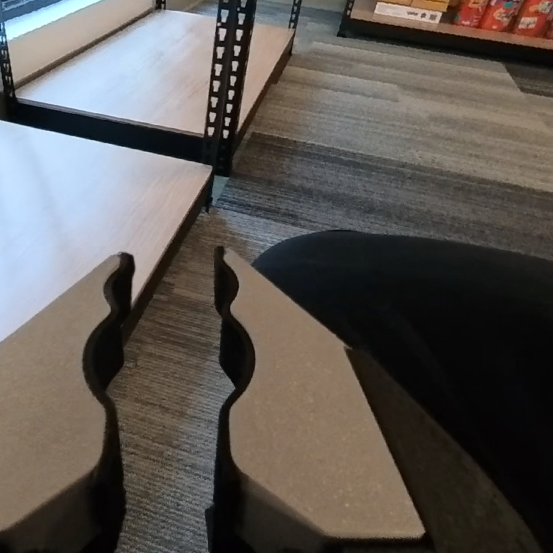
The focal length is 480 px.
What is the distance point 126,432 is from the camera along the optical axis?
23.94 inches

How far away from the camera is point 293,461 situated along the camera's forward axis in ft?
0.241

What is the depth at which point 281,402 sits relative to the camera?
0.084m

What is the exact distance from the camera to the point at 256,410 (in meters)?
0.081

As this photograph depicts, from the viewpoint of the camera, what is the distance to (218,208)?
3.565 feet

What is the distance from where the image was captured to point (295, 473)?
72 millimetres

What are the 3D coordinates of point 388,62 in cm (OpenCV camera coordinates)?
(43.6, -92.0, 229.9)

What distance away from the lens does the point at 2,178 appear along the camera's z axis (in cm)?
84.8

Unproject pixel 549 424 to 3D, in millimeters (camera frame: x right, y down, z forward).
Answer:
(136, 80, 287)

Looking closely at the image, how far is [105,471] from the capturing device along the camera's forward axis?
67 millimetres

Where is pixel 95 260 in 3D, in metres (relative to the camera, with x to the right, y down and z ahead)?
(-0.294, -0.023, 0.724)

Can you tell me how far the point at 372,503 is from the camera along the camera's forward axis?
7.0cm
